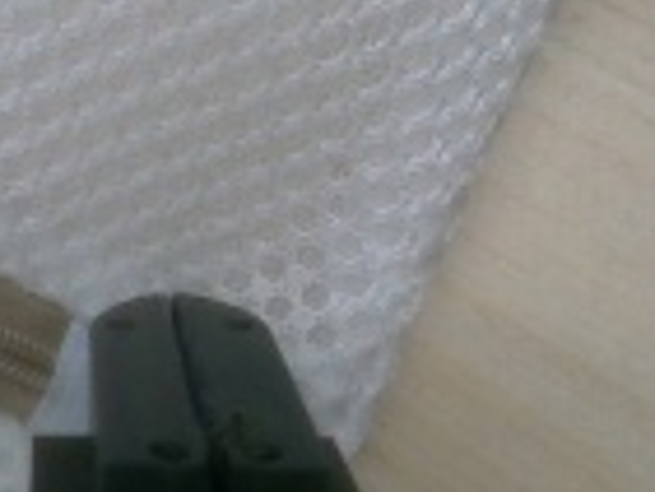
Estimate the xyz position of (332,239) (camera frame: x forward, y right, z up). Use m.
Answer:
(0.115, 0.000, 0.001)

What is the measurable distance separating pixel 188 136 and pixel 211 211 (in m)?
0.011

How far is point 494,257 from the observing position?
4.66 inches

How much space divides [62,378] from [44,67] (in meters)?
0.035

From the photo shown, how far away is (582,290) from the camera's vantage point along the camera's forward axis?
11.6 cm

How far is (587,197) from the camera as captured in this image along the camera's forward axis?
0.383 feet

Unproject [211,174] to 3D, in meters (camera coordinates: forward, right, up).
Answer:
(0.108, -0.012, 0.008)

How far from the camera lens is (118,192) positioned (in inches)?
4.18

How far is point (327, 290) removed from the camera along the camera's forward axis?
10.9 centimetres

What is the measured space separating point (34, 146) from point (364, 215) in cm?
3.8

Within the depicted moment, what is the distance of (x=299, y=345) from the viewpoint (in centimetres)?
10.4

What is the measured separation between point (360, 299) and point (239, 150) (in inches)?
0.82

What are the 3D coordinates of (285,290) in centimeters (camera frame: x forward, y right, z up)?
(10.6, -0.5, -0.5)

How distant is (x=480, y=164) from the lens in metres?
0.118

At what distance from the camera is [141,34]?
11.2cm

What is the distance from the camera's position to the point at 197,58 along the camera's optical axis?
0.373 ft
